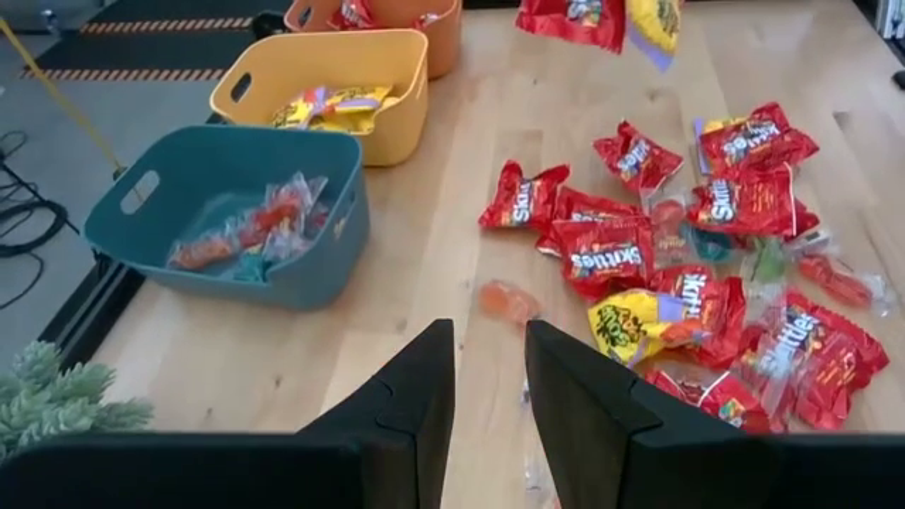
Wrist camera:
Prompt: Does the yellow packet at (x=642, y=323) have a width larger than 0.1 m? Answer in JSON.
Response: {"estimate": false}

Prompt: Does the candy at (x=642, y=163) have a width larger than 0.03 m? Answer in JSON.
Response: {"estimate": true}

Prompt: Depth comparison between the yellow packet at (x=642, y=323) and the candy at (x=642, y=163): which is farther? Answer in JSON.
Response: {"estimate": "candy"}

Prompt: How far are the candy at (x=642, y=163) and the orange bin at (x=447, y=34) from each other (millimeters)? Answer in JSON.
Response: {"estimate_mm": 272}

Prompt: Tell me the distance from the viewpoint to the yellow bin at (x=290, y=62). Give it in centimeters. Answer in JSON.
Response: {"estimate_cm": 51.6}

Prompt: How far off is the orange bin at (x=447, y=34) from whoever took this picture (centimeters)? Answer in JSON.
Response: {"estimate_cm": 52.1}

